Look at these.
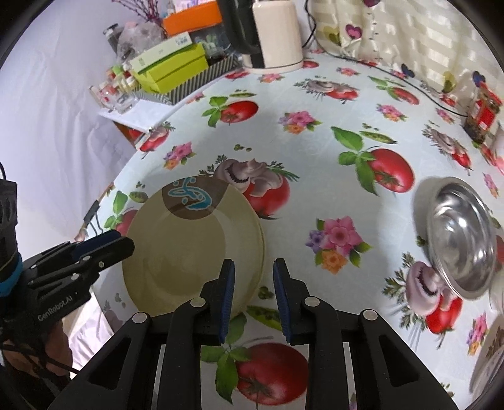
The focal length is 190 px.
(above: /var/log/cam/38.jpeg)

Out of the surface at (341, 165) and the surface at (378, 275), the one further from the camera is the surface at (341, 165).
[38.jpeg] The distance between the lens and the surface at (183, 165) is 25.3 cm.
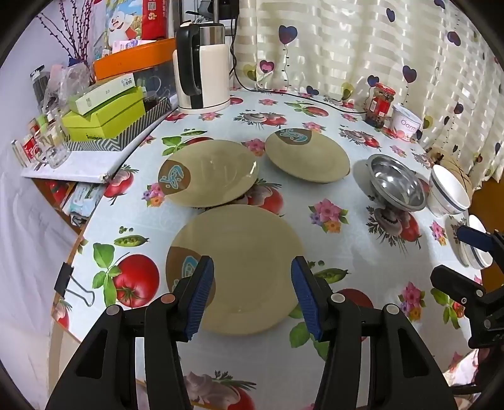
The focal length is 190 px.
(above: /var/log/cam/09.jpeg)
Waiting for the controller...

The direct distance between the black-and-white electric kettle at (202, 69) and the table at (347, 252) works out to 44.7 cm.
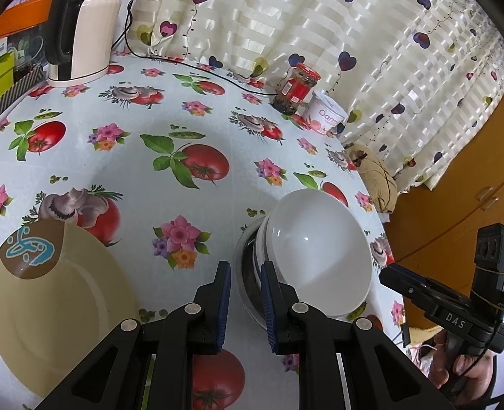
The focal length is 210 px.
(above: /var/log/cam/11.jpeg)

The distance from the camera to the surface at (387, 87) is 51.1 cm.
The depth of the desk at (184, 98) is 33.8 cm.
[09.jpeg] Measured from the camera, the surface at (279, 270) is 19.5 cm away.
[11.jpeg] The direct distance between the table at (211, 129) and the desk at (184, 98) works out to 10.0 cm.
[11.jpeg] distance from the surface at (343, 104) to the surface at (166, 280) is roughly 63.8 cm
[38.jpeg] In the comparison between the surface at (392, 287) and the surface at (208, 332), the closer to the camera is the surface at (208, 332).
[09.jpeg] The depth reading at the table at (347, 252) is 21.2 cm.
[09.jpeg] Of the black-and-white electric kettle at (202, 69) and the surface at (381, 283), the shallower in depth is the surface at (381, 283).
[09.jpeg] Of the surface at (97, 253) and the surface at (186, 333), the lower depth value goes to the surface at (186, 333).
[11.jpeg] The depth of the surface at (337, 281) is 15.7 cm.
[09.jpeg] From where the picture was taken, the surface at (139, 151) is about 32.5 cm away.
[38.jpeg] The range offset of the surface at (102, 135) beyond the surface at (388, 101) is 49.0 cm.
